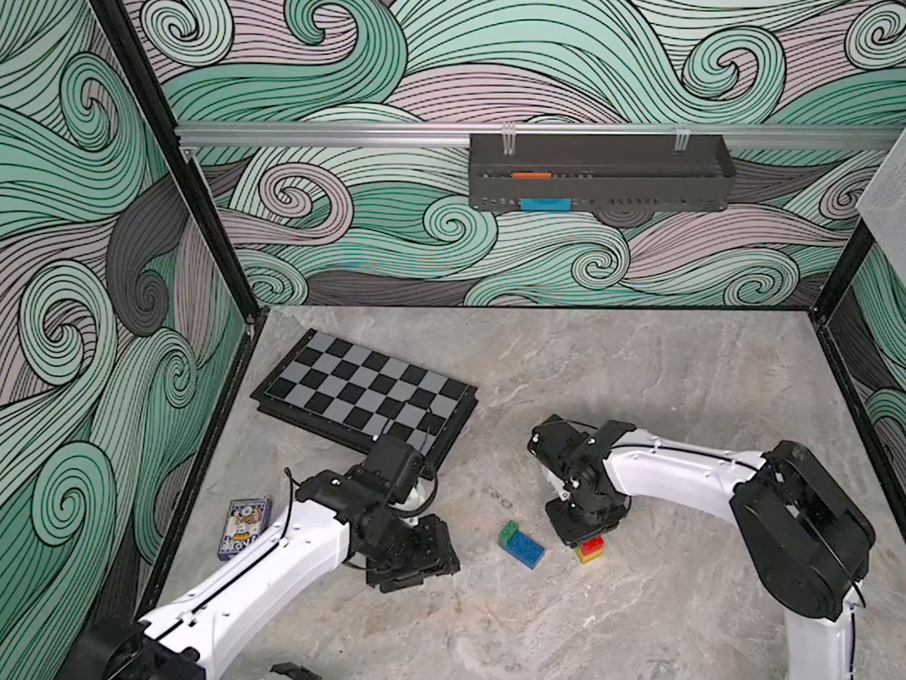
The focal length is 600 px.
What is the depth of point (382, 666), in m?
0.81
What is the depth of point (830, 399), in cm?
109.5
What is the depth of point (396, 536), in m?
0.69
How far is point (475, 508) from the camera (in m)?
0.96
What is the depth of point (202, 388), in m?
1.10
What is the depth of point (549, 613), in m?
0.85
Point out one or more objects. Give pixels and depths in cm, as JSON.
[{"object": "black grey chessboard", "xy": [377, 404], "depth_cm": 103.5}]
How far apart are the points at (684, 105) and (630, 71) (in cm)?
10.9
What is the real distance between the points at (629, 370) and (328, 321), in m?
0.61
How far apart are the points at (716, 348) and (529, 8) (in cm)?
68.8
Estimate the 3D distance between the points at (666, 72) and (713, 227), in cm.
32.5
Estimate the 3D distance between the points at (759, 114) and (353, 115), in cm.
64.8
